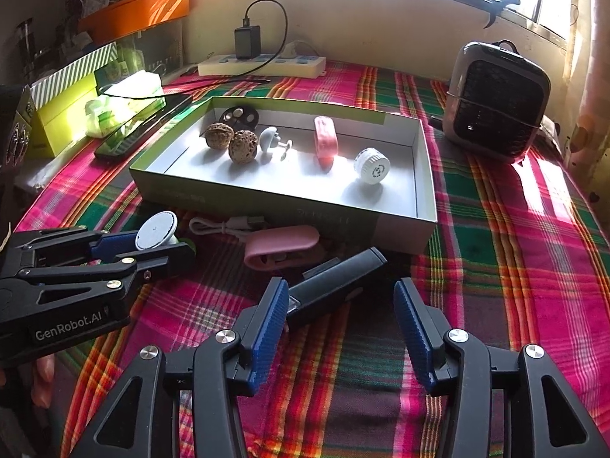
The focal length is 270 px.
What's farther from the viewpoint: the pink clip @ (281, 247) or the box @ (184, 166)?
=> box
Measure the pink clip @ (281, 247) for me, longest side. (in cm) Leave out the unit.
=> 4.6
